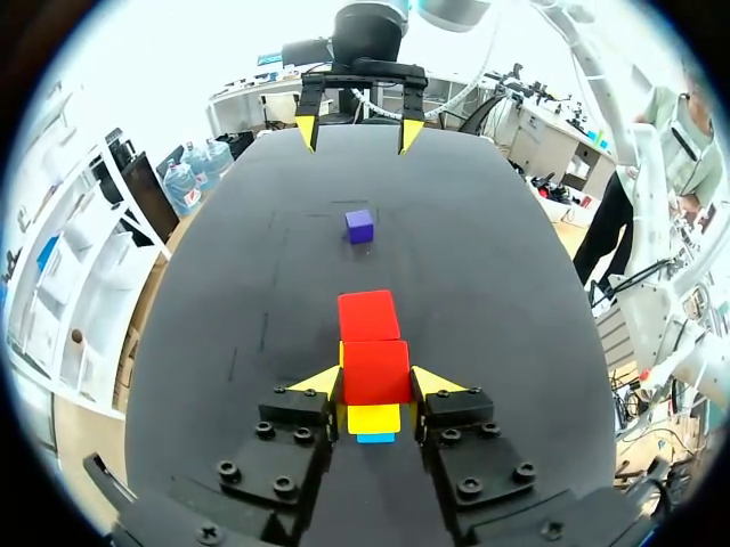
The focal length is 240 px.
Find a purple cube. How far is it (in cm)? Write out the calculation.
Position in the image: (361, 230)
Edges: (357, 210), (362, 242)
Size in the image = √((362 − 357)² + (242 − 210)²) = 32 px
Actual size ≈ 4.2 cm
Distance from the camera = focal length × actual size ÷ size in the image = 240 × 4.2 ÷ 32 = 31.5 cm
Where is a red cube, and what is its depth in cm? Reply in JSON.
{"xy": [376, 375], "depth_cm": 10.4}
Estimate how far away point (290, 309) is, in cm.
25.8
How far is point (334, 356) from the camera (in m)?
0.23
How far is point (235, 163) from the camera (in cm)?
45.9
